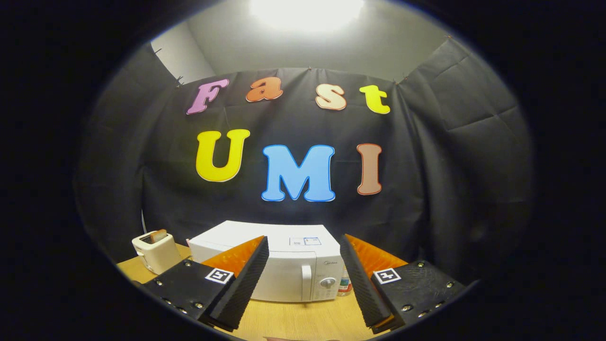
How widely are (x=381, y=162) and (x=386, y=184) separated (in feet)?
0.436

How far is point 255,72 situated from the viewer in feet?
2.535

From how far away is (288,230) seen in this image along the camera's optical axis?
1.597 ft

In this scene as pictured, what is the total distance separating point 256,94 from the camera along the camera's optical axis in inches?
28.83

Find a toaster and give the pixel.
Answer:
[155, 251]

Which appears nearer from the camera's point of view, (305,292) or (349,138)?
(305,292)

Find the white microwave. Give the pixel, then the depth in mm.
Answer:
[284,270], 291 mm

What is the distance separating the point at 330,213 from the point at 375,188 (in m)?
0.261

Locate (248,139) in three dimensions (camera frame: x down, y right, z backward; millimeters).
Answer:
(-205, -277, -682)

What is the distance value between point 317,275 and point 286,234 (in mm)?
190

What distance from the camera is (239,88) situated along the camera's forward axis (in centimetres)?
73.2

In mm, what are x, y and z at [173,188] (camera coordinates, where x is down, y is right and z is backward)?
(69, -693, -584)

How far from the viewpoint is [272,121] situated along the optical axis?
707 mm

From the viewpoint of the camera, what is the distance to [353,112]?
2.507 feet

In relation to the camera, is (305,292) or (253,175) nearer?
(305,292)

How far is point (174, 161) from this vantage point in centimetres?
59.6

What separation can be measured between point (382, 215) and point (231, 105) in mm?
1049

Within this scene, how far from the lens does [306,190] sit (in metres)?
0.669

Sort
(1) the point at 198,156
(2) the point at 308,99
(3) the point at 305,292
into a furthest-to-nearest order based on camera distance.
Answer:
(2) the point at 308,99 → (1) the point at 198,156 → (3) the point at 305,292
